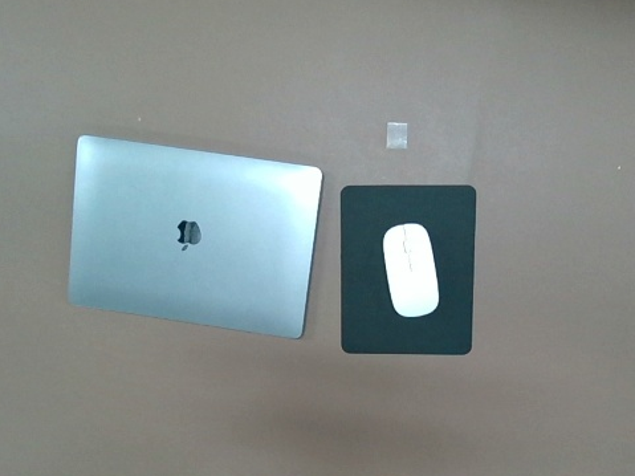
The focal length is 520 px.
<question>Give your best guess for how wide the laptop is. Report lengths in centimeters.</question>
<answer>Approximately 20.9 centimetres.</answer>
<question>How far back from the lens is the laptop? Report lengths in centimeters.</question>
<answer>Approximately 62.9 centimetres.</answer>
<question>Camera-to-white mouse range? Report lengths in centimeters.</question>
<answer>Approximately 62.2 centimetres.</answer>
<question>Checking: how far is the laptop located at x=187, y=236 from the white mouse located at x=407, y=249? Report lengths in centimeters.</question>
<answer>Approximately 27.0 centimetres.</answer>
